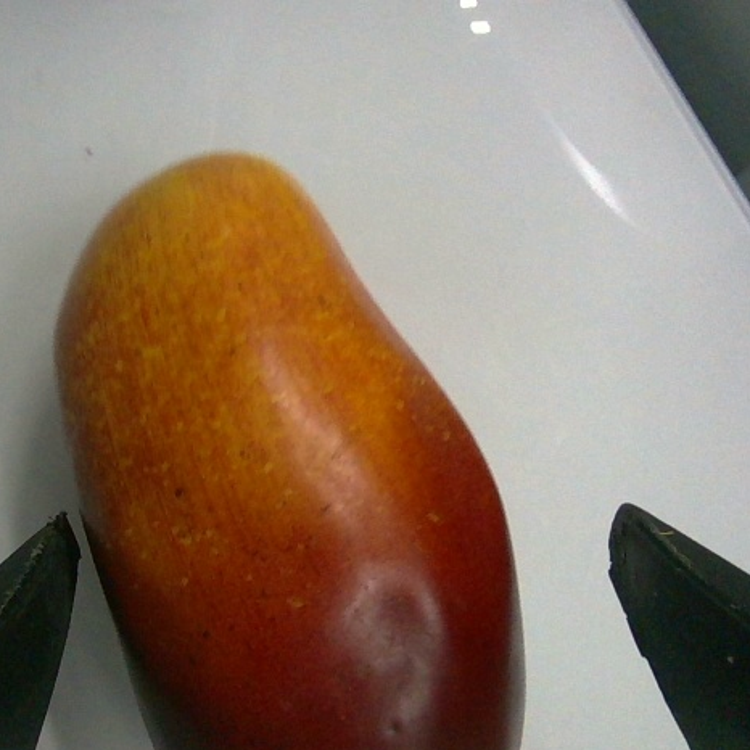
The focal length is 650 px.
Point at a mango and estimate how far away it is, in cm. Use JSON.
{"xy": [293, 519], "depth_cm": 7.5}
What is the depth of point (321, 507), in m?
0.07
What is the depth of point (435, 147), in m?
0.17
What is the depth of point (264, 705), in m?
0.07
